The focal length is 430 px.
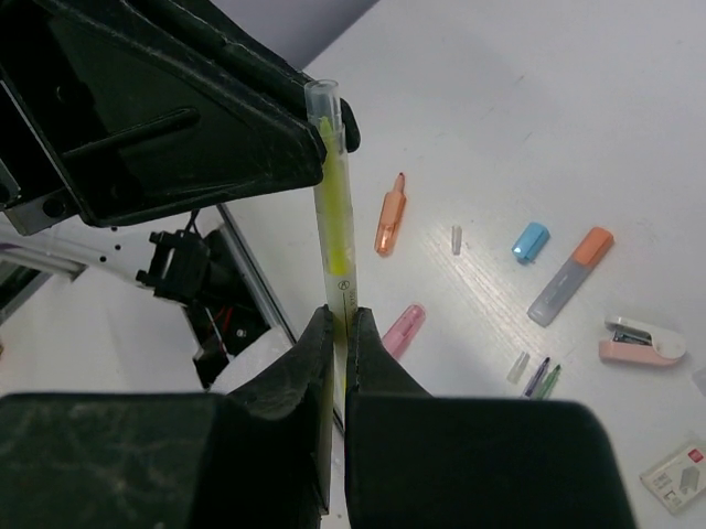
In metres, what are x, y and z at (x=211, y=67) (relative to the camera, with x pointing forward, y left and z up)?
(0.106, 0.038, 0.048)

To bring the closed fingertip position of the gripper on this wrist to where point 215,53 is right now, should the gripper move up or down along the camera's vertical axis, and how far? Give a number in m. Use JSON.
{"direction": "up", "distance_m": 0.074}

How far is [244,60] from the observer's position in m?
0.11

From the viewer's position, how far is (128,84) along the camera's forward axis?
0.12m

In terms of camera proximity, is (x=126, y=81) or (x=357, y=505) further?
(x=126, y=81)

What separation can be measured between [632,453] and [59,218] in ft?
1.51

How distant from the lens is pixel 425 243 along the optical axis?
0.53 m

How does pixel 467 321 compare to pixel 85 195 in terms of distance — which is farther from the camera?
pixel 467 321

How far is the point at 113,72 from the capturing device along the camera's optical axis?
117 millimetres

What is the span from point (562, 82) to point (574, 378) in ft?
1.16

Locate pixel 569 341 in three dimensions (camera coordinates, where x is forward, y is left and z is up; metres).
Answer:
(0.434, -0.209, -0.080)

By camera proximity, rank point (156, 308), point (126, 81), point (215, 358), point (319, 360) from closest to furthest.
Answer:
1. point (319, 360)
2. point (126, 81)
3. point (215, 358)
4. point (156, 308)

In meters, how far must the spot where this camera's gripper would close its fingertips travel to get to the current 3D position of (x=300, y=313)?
0.44

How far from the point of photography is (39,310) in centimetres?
81.0

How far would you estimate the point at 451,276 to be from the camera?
507 mm

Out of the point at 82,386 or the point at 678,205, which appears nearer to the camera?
the point at 678,205

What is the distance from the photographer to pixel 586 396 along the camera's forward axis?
414 mm

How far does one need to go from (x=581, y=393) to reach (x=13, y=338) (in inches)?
37.86

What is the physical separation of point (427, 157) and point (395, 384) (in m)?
0.52

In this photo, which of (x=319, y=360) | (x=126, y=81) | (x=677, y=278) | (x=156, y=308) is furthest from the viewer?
(x=156, y=308)

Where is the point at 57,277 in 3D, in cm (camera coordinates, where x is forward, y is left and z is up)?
(81.7, 58.2, -3.0)

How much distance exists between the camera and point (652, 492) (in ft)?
1.19

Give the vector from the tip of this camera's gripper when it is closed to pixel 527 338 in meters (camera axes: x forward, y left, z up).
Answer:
(0.302, -0.179, -0.062)

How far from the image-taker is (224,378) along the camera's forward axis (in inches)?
23.04

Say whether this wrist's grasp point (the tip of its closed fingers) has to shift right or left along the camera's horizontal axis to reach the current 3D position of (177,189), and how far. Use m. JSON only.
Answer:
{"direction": "left", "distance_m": 0.050}

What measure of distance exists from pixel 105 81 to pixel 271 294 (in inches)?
19.58

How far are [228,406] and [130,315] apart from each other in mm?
769
